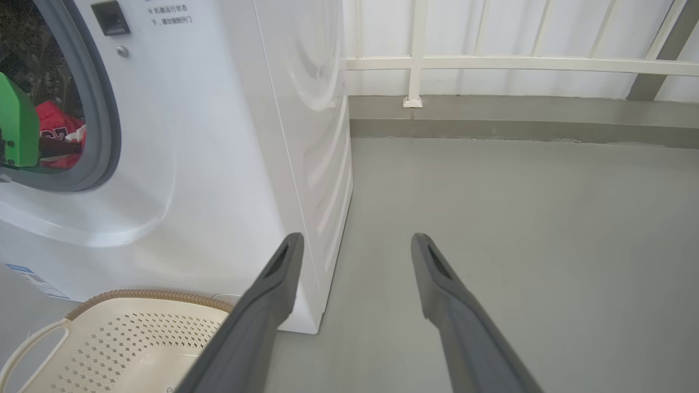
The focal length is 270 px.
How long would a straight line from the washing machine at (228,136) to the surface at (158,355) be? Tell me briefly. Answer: ~16.8 in
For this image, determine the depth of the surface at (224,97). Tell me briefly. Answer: Depth: 7.2 in.
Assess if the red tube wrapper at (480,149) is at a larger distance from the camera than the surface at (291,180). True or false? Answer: The camera can't see the red tube wrapper from here.
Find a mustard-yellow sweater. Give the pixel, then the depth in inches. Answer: I can't spot any mustard-yellow sweater.
